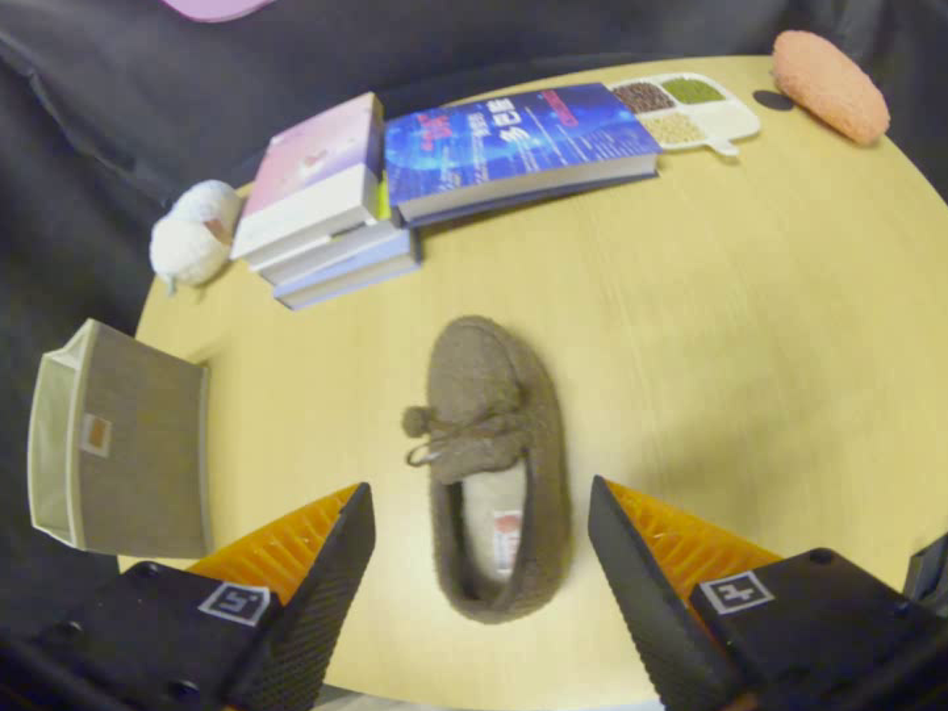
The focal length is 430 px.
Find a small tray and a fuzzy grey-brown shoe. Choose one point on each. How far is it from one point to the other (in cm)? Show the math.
Small tray: pixel (692, 113), depth: about 40.4 cm
Fuzzy grey-brown shoe: pixel (488, 422), depth: about 25.1 cm
Gap in the image plane: about 43.3 cm
Depth gap = 40.4 - 25.1 = 15.3 cm
Straight-line distance = sqrt(gap in the image plane^2 + depth gap^2) = sqrt(43.3^2 + 15.3^2) = 45.9 cm
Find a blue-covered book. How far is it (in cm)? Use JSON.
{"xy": [522, 146], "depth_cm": 38.2}
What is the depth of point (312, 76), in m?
0.570
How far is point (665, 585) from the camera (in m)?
0.076
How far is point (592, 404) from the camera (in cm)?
30.9
